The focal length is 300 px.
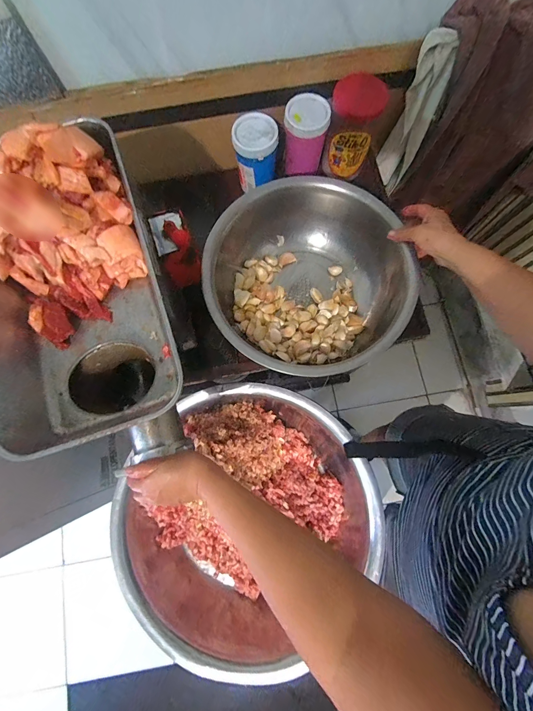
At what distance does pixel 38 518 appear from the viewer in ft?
2.078

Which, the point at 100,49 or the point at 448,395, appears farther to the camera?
the point at 448,395

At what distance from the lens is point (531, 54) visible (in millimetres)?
599

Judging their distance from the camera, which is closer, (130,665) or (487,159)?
(487,159)

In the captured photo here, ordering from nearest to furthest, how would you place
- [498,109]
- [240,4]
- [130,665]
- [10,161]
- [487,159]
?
[10,161], [240,4], [498,109], [487,159], [130,665]

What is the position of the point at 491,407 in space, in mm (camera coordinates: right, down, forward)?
(872, 202, 1161)

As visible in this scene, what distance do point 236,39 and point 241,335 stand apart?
52.2cm

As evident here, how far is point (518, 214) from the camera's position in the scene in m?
0.994

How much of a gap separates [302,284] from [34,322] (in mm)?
480

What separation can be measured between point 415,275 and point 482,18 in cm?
47.5

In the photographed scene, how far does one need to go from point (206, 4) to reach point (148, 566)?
112.1cm

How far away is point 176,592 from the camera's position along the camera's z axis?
713mm

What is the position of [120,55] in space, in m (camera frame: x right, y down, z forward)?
(-0.251, -0.515, 0.517)

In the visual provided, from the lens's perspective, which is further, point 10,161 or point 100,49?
point 100,49

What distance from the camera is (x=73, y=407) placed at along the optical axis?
373 mm

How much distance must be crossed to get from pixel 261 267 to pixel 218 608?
812 mm

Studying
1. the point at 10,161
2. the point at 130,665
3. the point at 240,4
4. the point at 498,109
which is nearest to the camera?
the point at 10,161

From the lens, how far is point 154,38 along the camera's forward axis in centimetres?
51.0

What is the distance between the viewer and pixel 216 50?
54.2 centimetres

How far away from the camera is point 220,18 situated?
19.92 inches

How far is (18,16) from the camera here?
1.460ft

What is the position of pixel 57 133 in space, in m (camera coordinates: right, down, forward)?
(-0.213, -0.226, 0.306)

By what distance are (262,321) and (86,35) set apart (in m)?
0.542
